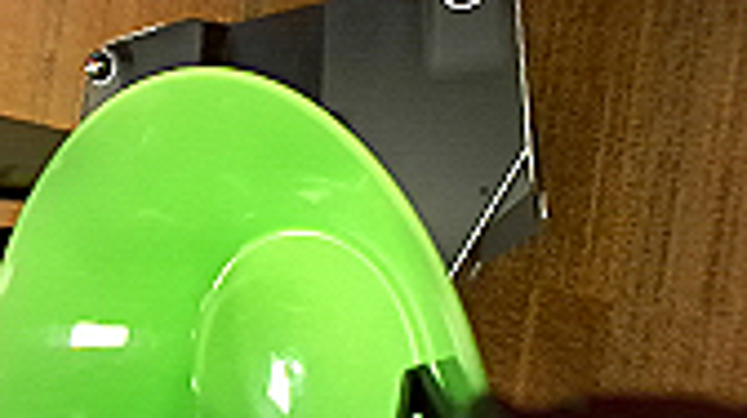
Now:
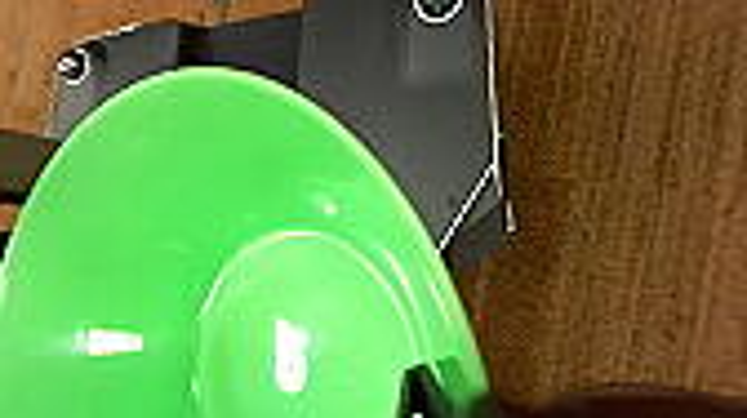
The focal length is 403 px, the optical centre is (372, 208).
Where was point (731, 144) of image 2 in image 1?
out of view
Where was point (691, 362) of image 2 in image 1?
out of view
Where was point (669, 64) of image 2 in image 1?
[715, 181]
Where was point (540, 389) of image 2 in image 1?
out of view
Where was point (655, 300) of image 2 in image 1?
out of view
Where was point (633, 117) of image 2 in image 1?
[677, 237]
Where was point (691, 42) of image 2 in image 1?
[739, 158]
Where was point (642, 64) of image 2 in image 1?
[686, 180]
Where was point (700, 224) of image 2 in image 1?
out of view
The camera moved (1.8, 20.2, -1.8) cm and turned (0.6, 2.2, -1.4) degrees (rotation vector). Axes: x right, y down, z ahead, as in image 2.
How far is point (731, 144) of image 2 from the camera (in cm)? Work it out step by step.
In image 1: out of view, so can't triangulate
Estimated depth ≈ 59.1 cm
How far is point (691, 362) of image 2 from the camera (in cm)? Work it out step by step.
In image 1: out of view, so can't triangulate
Estimated depth ≈ 58.3 cm
